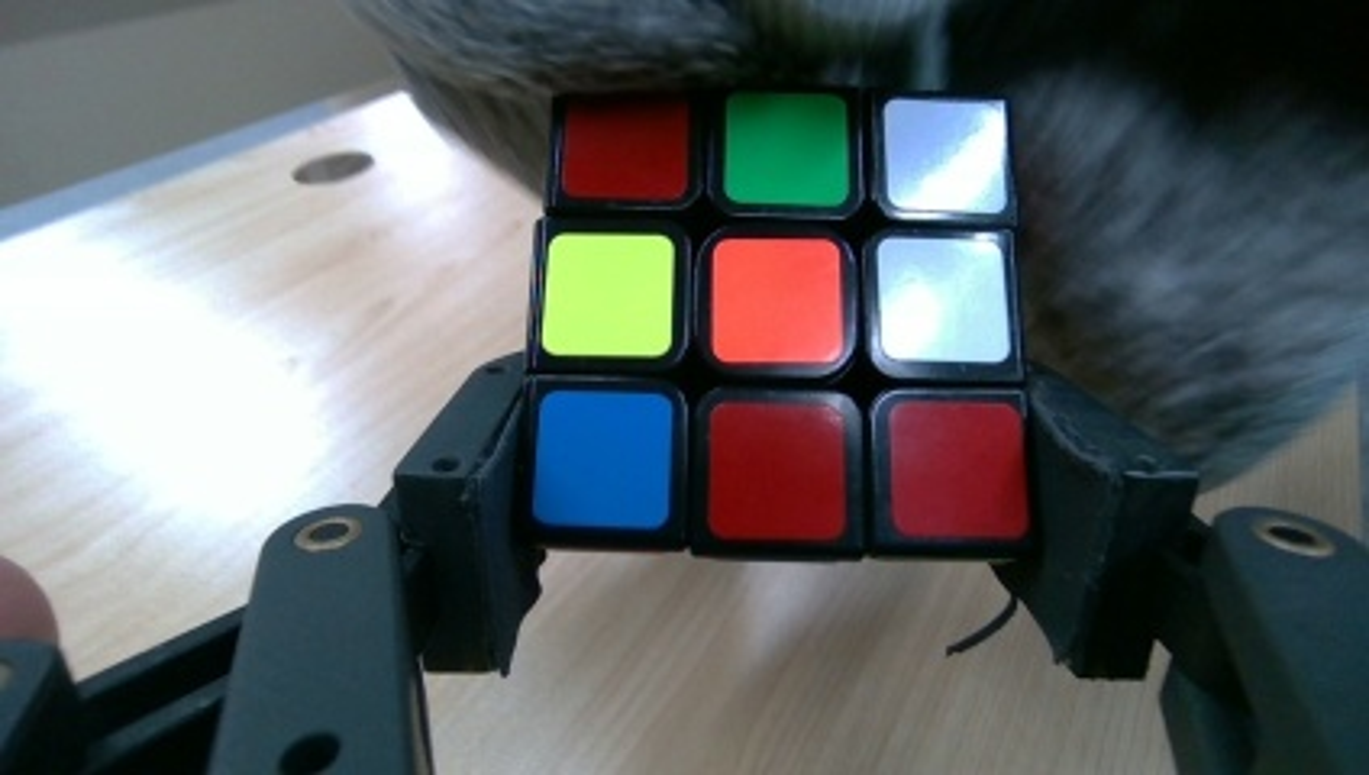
Give your best guess for how wide the colour cube is.
roughly 2.4 inches

Looking at this photo, is the colour cube or the grey fluffy cloth farther from where the picture was taken?
the grey fluffy cloth

